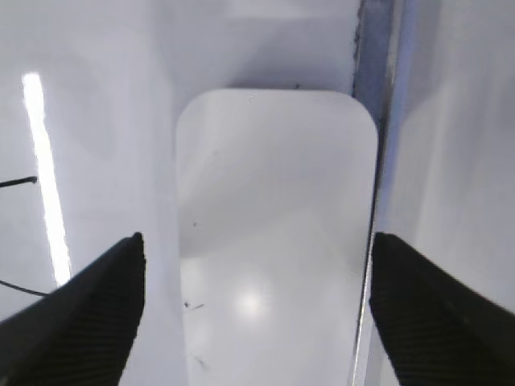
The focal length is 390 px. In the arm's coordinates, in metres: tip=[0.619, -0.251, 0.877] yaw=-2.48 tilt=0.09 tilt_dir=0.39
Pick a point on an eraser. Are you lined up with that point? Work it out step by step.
Eraser: at (273, 176)
Going straight down, the gripper lands at: (256, 251)
Error right in the picture ≈ 0.004 m
Error up in the picture ≈ 0.025 m
Picture right, in the arm's axes = (cos(yaw), sin(yaw)) = (cos(-2.48), sin(-2.48)) = (-0.789, -0.614)
Picture up, in the arm's axes = (-sin(yaw), cos(yaw)) = (0.614, -0.789)
Move = error right × picture right + error up × picture up = 0.004 × (-0.789, -0.614) + 0.025 × (0.614, -0.789) = (0.012, -0.022) m
Goal = tip + move = (0.619, -0.251) + (0.012, -0.022) = (0.631, -0.273) m
Length of the move = √(0.012² + (-0.022)²) = 0.025 m
Lined up (within 0.02 m)? 0.025 ≥ 0.02, so no
